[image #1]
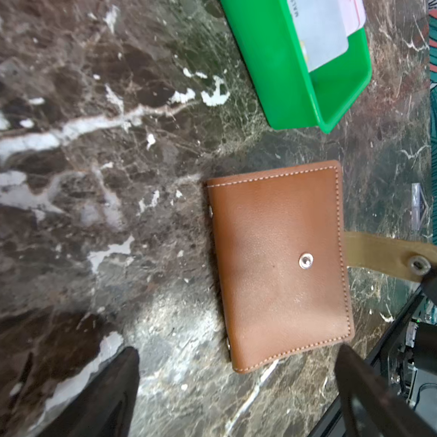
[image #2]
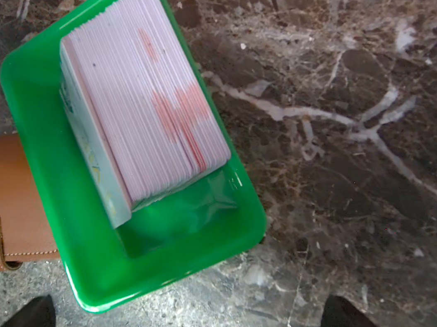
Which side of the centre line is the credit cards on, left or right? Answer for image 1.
right
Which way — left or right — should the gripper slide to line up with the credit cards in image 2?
left
